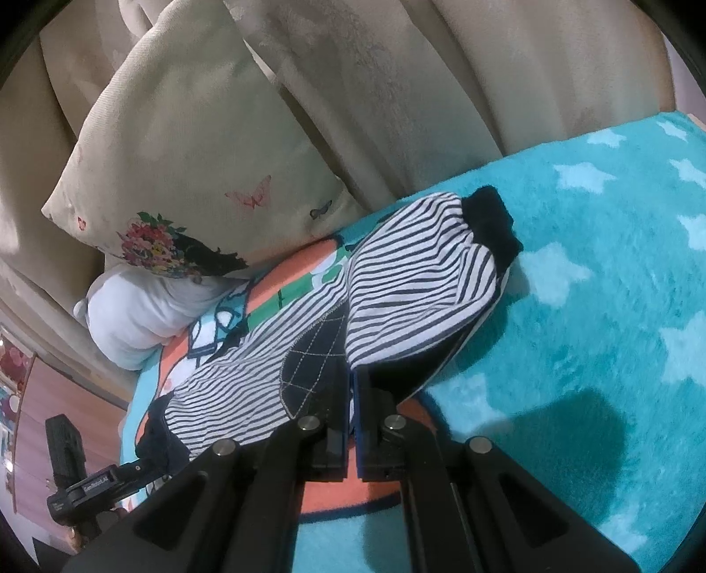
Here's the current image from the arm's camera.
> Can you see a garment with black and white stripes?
Yes, a black and white striped garment is lying in front of you.
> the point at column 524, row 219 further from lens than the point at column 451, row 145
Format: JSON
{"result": false}
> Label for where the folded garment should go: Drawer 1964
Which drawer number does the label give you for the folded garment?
Drawer 1964
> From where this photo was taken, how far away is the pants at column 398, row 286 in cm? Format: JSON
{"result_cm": 16.1}
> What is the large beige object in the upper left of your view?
It is a cushion decorated with flowers and butterflies.
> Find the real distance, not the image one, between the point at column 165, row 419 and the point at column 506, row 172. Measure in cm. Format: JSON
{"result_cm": 46.0}
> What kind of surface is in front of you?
It is a soft, turquoise blanket with pale stars and a colourful printed design.
